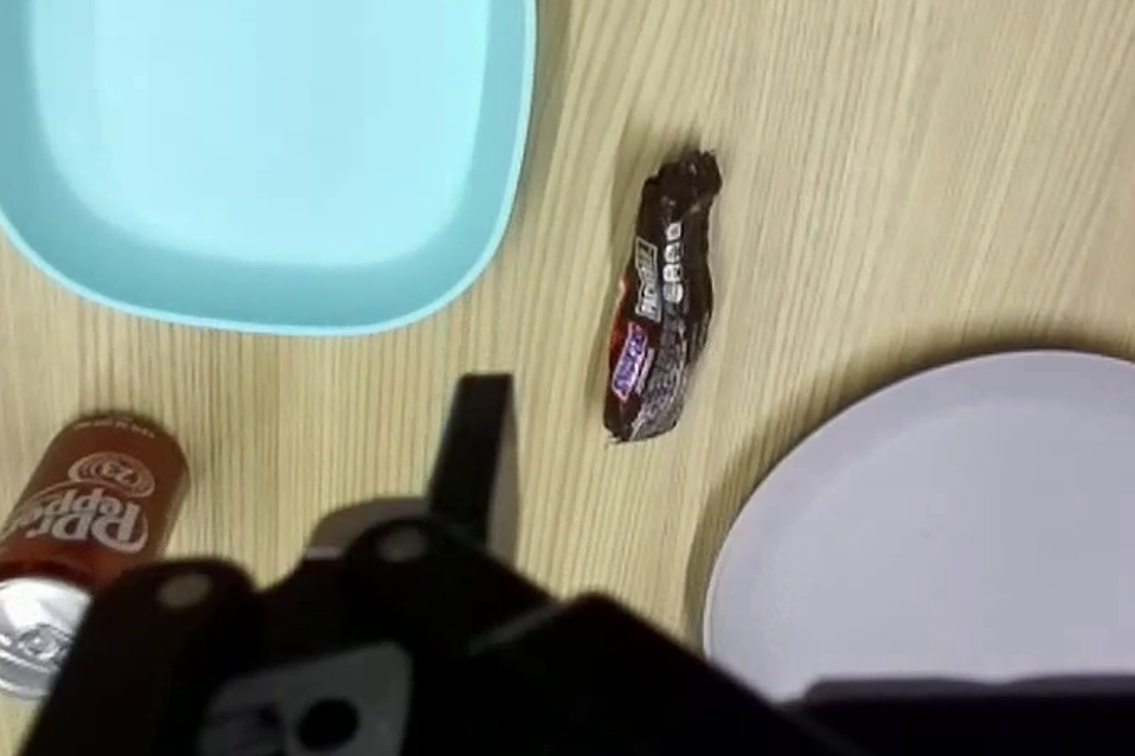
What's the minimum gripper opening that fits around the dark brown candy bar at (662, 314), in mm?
Just about 36 millimeters.

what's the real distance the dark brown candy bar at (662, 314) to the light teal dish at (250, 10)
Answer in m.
Looks like 0.19 meters.

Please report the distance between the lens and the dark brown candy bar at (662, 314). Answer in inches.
Looks like 19 inches.

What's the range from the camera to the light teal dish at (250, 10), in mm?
I'd say 433 millimeters.

